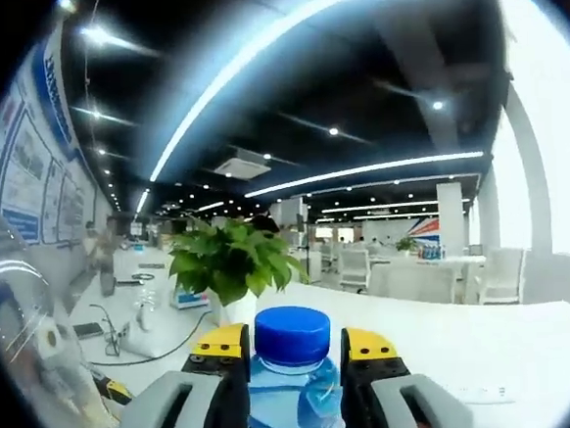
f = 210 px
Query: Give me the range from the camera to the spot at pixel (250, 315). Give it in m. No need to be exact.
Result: That's 0.54 m.
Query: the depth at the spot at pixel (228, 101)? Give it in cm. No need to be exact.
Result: Roughly 248 cm from the viewpoint.
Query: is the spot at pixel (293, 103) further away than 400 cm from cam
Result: No
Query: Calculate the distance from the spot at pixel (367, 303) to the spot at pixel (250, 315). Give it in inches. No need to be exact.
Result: Looks like 20 in.
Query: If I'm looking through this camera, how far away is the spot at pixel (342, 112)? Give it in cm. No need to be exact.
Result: It's 261 cm away.
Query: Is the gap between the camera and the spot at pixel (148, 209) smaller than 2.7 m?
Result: No
